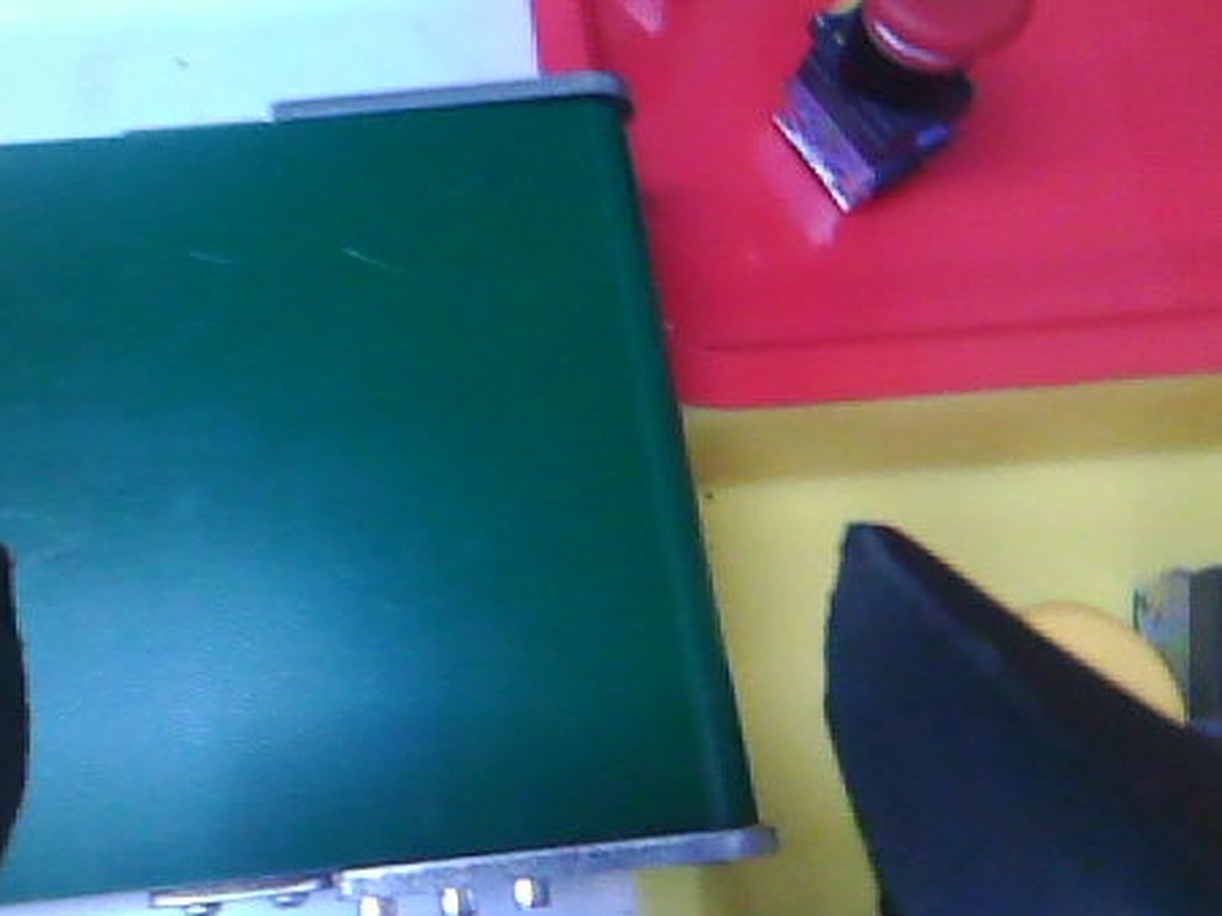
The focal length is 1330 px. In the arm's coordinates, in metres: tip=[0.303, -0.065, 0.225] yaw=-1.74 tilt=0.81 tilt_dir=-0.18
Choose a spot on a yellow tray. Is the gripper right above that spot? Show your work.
Yellow tray: at (917, 470)
Spot straight below the gripper: (450, 790)
Gap right in the picture: about 0.118 m
Gap up in the picture: about 0.077 m
Picture right, in the arm's axes = (cos(yaw), sin(yaw)) = (cos(-1.74), sin(-1.74)) = (-0.168, -0.986)
Picture up, in the arm's axes = (-sin(yaw), cos(yaw)) = (0.986, -0.168)
Move = gap right * picture right + gap up * picture up = 0.118 * (-0.168, -0.986) + 0.077 * (0.986, -0.168) = (0.056, -0.129) m
New position = tip + move = (0.303, -0.065) + (0.056, -0.129) = (0.359, -0.194) m
Distance to move = sqrt(0.056^2 + (-0.129)^2) = 0.141 m
Lined up (within 0.02 m)? 0.141 >= 0.02, so no
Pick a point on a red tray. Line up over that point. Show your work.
Red tray: at (1079, 172)
Spot straight below the gripper: (450, 790)
Gap right in the picture: about 0.175 m
Gap up in the picture: about 0.159 m
Picture right, in the arm's axes = (cos(yaw), sin(yaw)) = (cos(-1.74), sin(-1.74)) = (-0.168, -0.986)
Picture up, in the arm's axes = (-sin(yaw), cos(yaw)) = (0.986, -0.168)
Move = gap right * picture right + gap up * picture up = 0.175 * (-0.168, -0.986) + 0.159 * (0.986, -0.168) = (0.127, -0.199) m
New position = tip + move = (0.303, -0.065) + (0.127, -0.199) = (0.430, -0.264) m
Distance to move = sqrt(0.127^2 + (-0.199)^2) = 0.236 m
Lined up already (within 0.02 m)? 0.236 >= 0.02, so no
